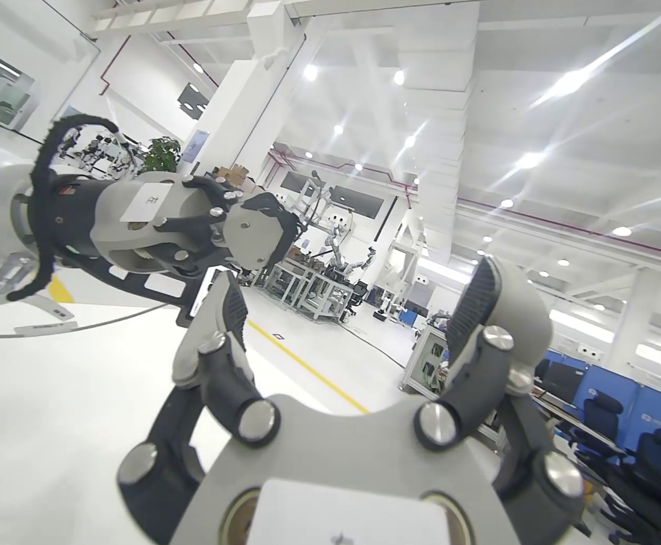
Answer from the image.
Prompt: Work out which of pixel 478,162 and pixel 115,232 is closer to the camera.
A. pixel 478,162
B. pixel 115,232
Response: B.

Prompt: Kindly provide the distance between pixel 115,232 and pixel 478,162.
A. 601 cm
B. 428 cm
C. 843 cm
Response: A.

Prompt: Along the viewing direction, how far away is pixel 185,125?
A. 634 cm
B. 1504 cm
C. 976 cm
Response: A.

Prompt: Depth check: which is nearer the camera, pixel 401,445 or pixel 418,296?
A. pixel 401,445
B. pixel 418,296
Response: A.

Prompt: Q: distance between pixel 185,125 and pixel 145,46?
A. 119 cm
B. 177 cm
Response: B.

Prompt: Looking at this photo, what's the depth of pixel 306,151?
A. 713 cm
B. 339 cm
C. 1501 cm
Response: A.

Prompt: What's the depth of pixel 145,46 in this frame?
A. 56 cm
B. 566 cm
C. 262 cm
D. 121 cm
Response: B.

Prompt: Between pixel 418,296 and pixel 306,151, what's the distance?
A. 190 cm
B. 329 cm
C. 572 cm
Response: C.

